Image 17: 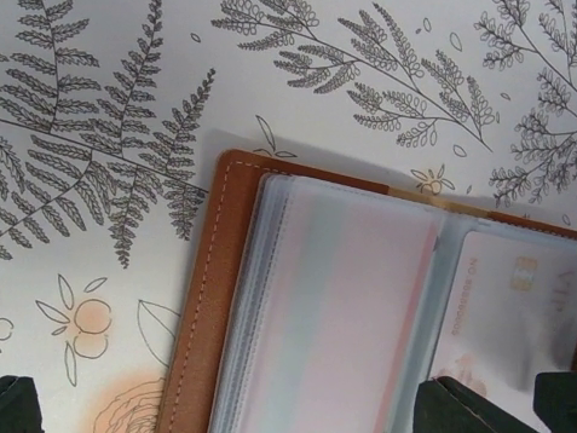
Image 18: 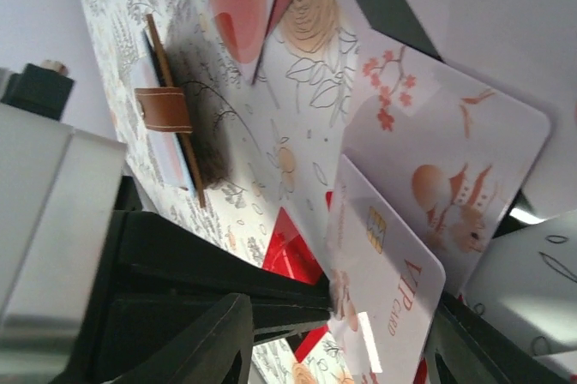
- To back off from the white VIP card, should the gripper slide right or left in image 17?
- left
